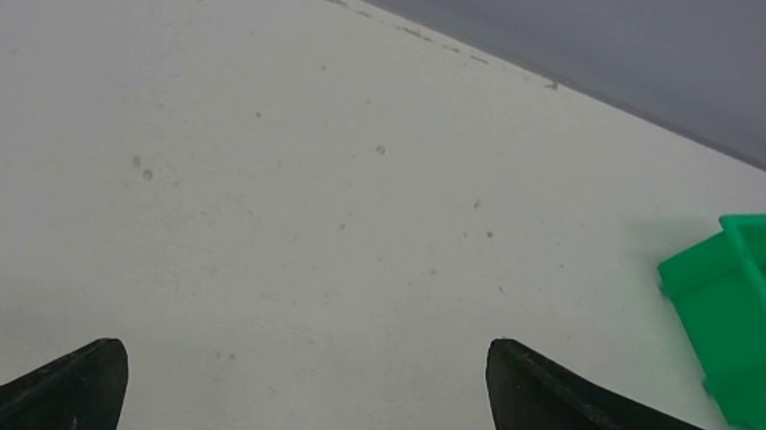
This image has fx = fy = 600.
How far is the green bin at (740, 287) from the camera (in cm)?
49.7
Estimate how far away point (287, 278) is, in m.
0.391
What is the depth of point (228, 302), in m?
0.367
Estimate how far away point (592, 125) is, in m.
0.605
